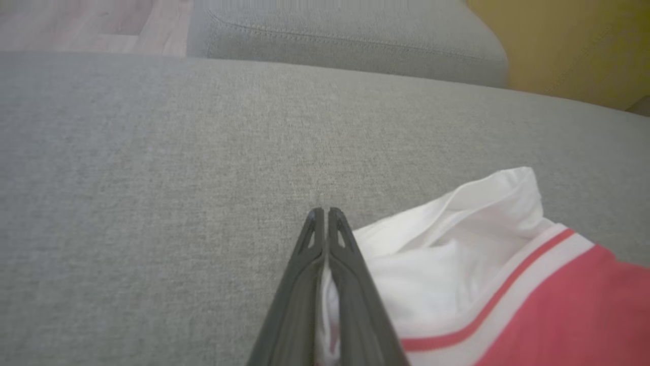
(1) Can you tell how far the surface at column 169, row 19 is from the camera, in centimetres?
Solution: The surface at column 169, row 19 sits about 88.5 centimetres away.
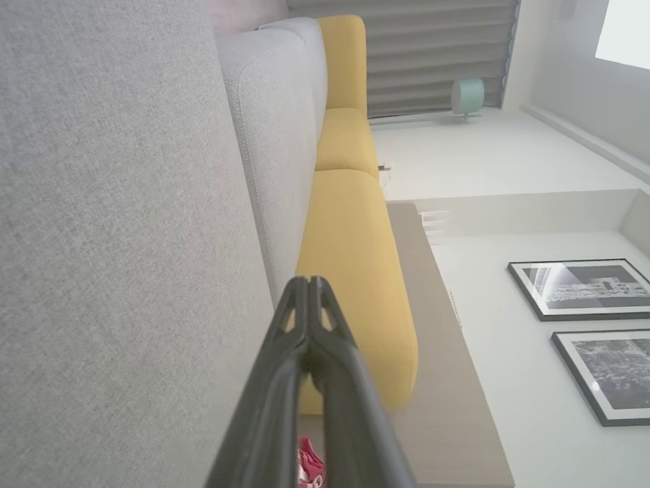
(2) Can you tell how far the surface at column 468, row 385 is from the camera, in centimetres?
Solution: The surface at column 468, row 385 sits about 103.5 centimetres away.
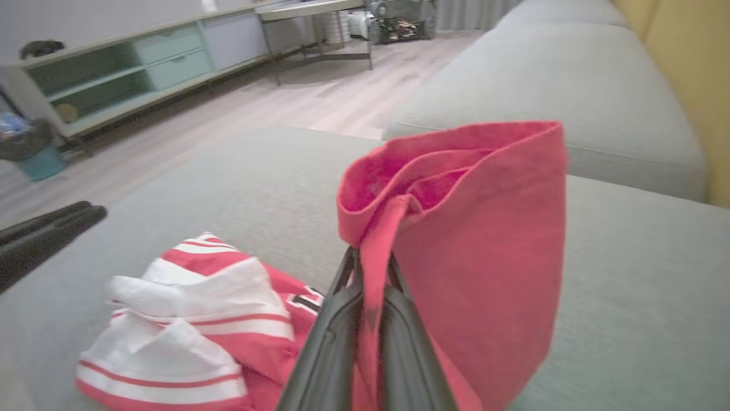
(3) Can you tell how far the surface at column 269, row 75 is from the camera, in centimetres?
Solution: The surface at column 269, row 75 sits about 240.8 centimetres away.
